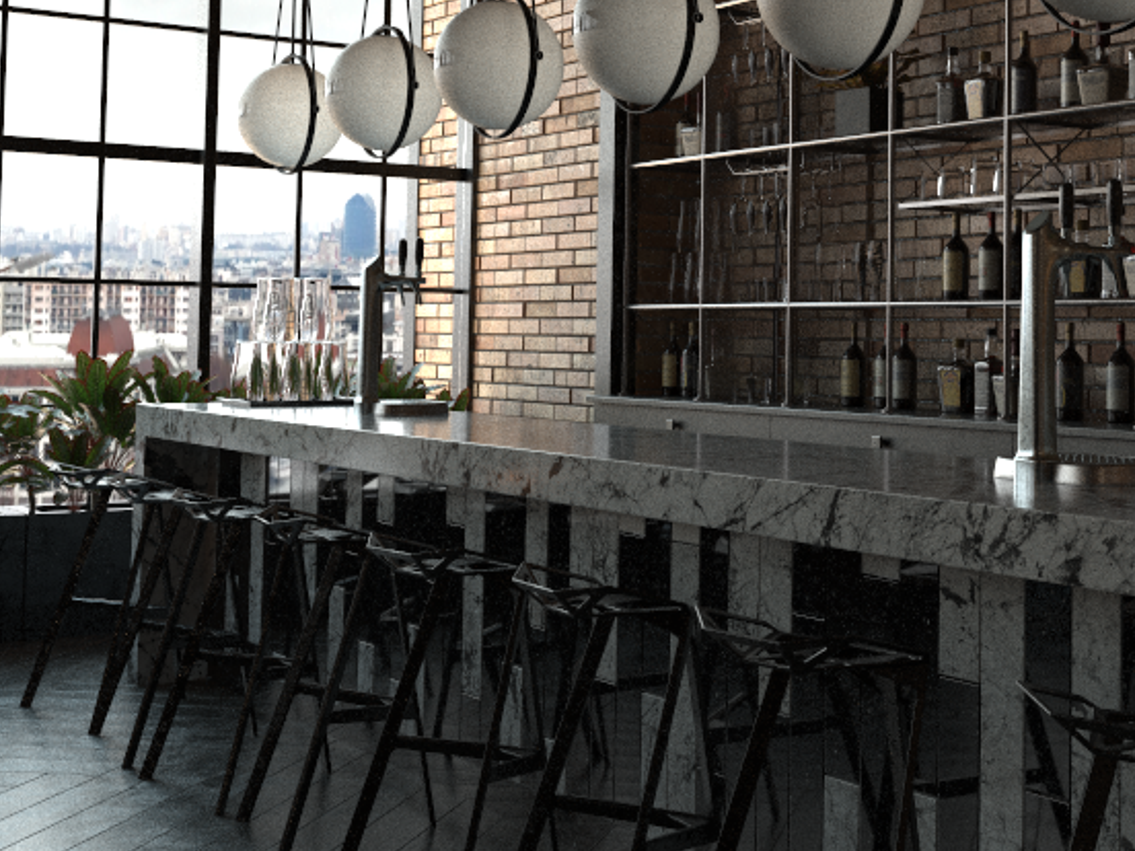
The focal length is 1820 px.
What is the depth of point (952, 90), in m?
6.037
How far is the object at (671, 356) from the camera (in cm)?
738.1
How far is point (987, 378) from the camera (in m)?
5.824
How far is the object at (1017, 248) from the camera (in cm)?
579.5
